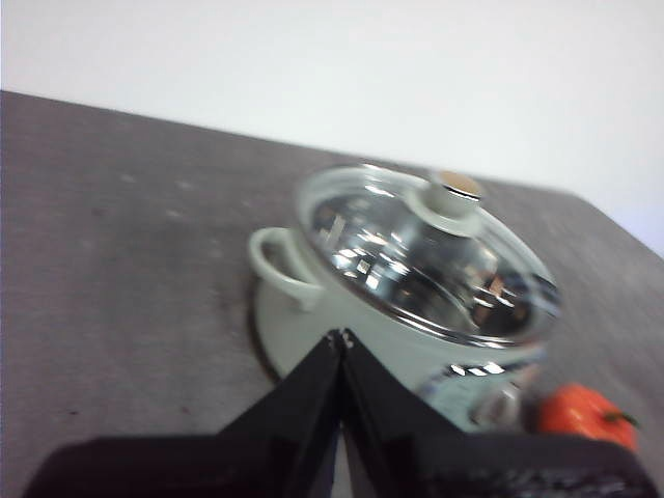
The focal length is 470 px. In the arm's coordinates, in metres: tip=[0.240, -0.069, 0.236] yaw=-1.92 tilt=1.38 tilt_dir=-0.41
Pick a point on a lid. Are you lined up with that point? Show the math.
Lid: pixel (432, 287)
Spot straight below the gripper: below the picture
Offset right in the picture ≈ 0.160 m
Offset up in the picture ≈ 0.312 m
Picture right, in the arm's axes = (cos(yaw), sin(yaw)) = (cos(-1.92), sin(-1.92)) = (-0.342, -0.940)
Picture up, in the arm's axes = (-sin(yaw), cos(yaw)) = (0.940, -0.342)
Move = offset right × picture right + offset up × picture up = 0.160 × (-0.342, -0.940) + 0.312 × (0.940, -0.342) = (0.239, -0.257) m
New position = tip + move = (0.240, -0.069) + (0.239, -0.257) = (0.479, -0.326) m
Distance to move = √(0.239² + (-0.257)²) = 0.351 m
Lined up (within 0.02 m)? 0.351 ≥ 0.02, so no
